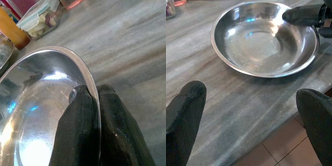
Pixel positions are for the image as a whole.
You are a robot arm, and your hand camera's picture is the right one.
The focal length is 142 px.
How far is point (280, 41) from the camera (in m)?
0.251
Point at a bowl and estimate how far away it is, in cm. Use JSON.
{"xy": [265, 38], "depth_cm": 25.6}
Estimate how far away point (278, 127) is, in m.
0.154
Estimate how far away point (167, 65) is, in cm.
23.3
